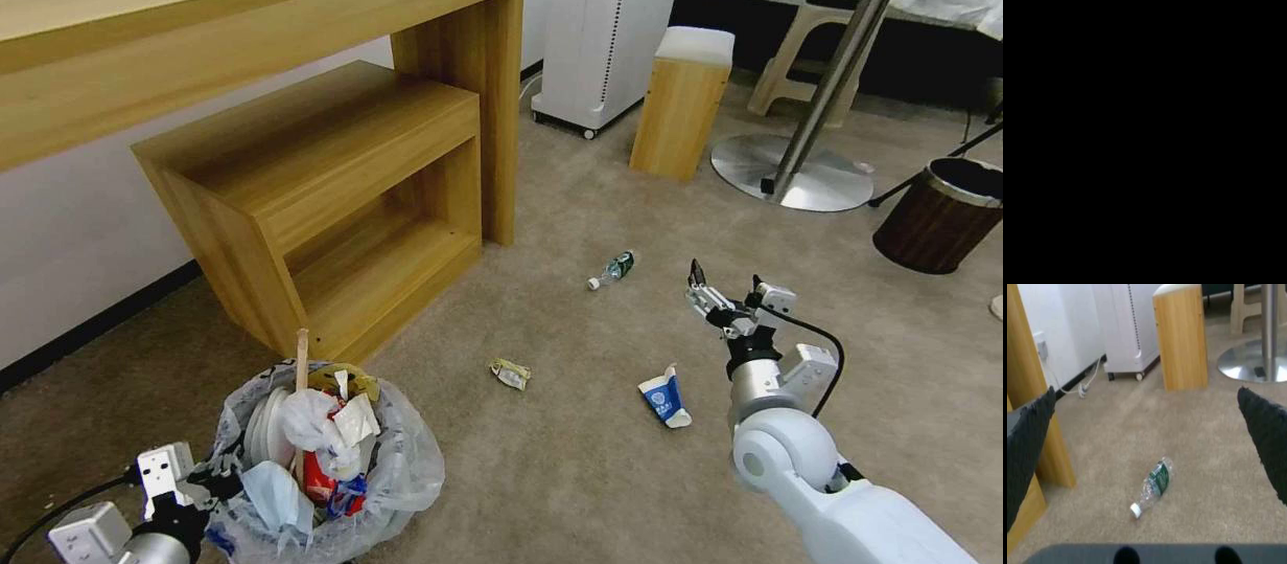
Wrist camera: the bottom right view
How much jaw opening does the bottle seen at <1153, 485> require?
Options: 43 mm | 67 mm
67 mm
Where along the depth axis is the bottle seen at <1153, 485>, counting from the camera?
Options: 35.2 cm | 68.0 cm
68.0 cm
